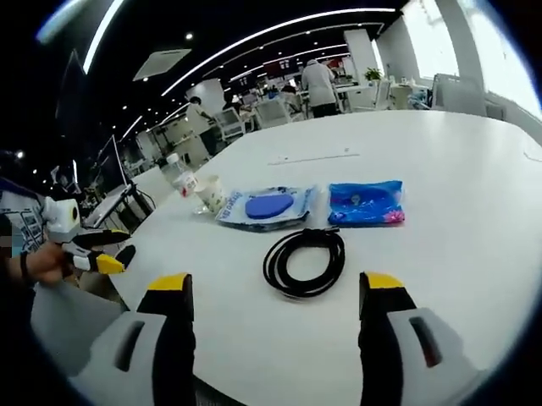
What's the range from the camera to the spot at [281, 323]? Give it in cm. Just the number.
17.6
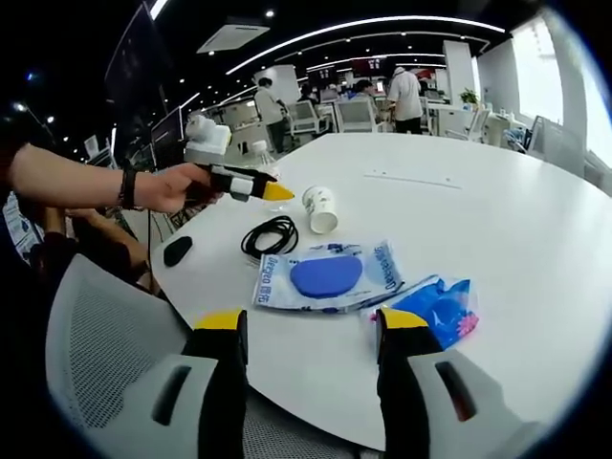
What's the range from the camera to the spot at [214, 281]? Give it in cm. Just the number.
33.9
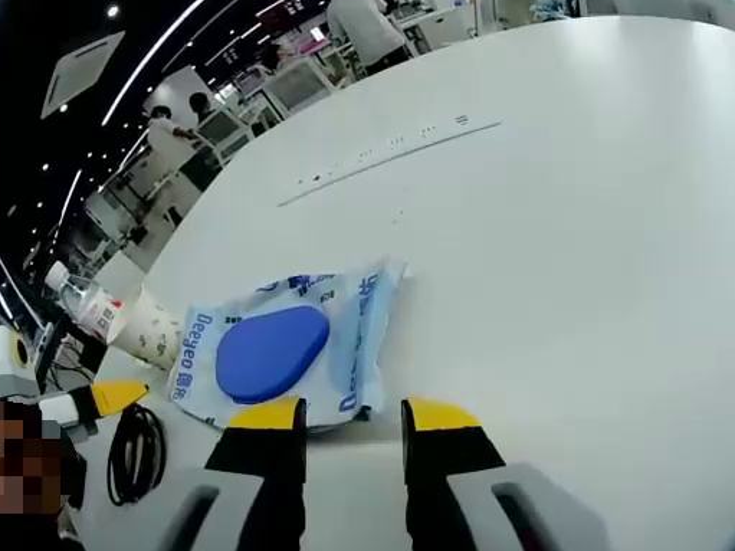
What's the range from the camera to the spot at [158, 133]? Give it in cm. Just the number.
249.5
